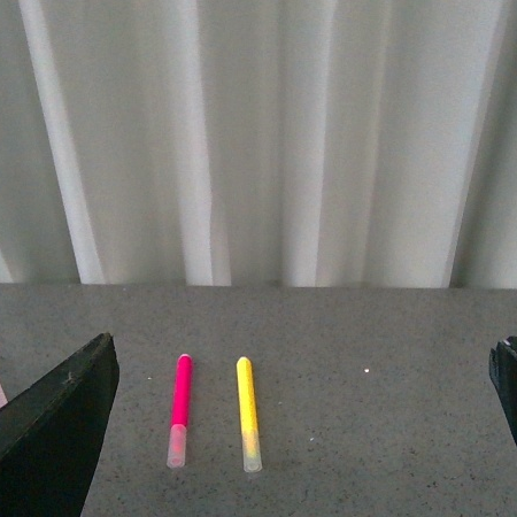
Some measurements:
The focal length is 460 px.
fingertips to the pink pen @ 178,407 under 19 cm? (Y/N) N
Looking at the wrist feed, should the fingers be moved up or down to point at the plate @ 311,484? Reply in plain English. I can't spot any plate.
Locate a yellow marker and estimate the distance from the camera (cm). 251,411, 44 cm
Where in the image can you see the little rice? I can't tell, because I don't see any little rice.
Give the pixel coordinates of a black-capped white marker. I can't tell, because I don't see any black-capped white marker.
